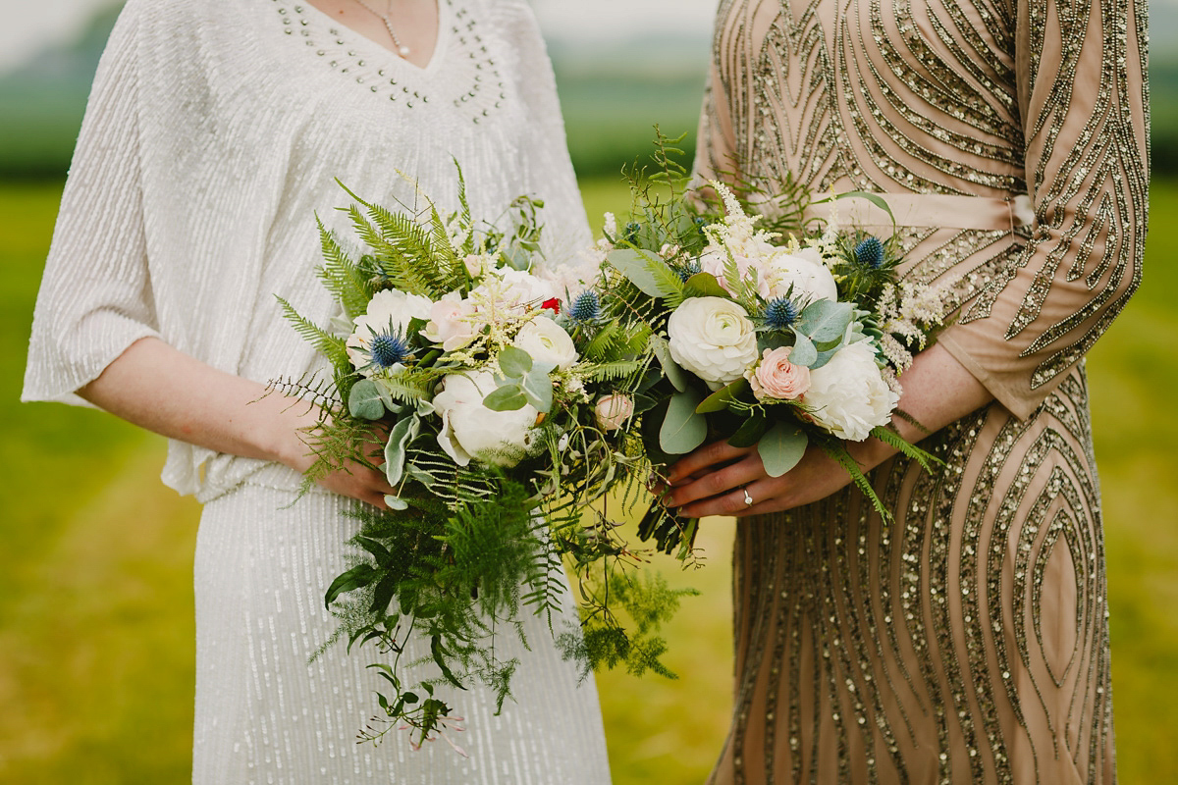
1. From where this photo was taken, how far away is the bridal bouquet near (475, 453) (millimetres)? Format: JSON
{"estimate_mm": 1176}
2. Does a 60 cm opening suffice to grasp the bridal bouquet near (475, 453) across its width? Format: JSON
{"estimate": true}
